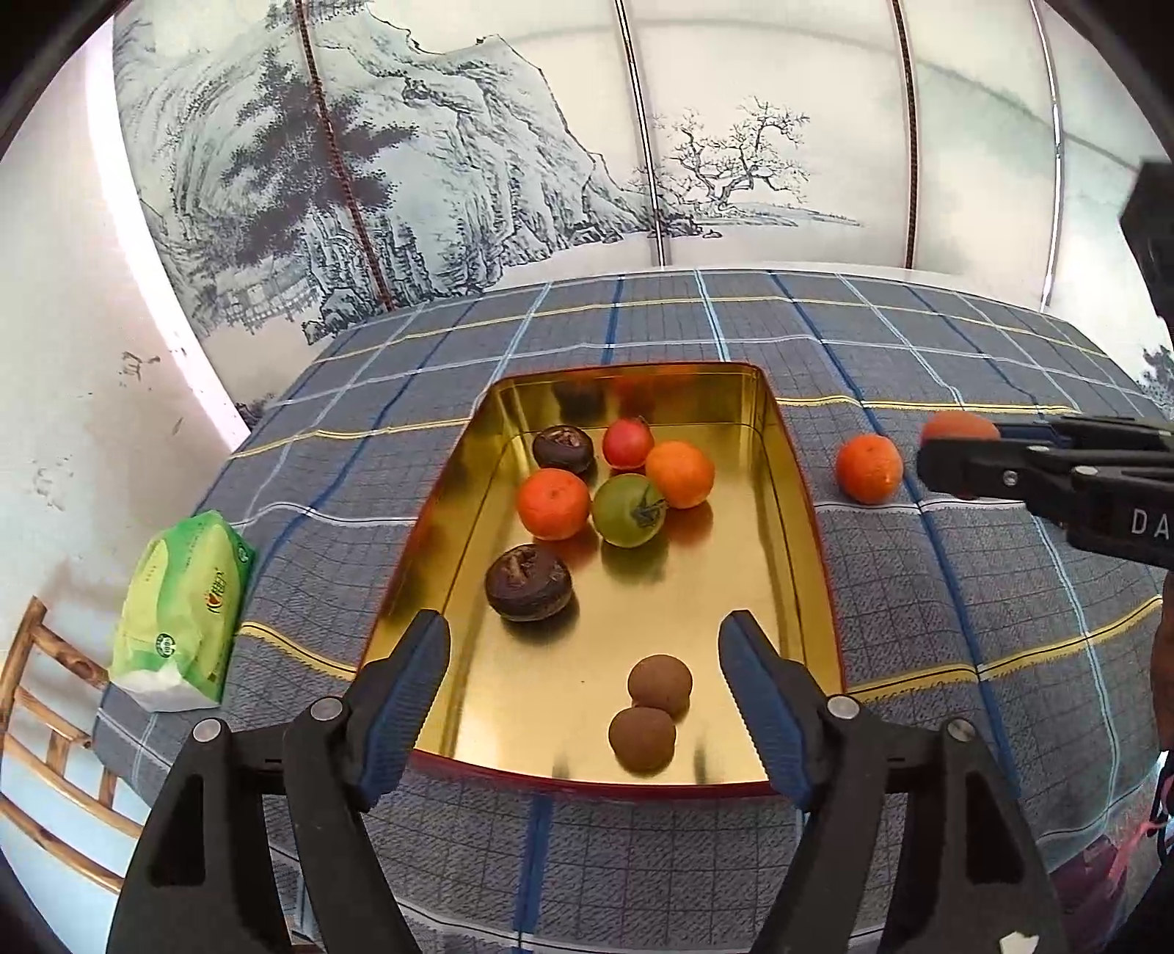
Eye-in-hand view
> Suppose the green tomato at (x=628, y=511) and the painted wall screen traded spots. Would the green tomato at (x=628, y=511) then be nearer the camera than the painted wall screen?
no
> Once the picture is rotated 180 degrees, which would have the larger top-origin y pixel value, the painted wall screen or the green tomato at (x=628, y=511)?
the painted wall screen
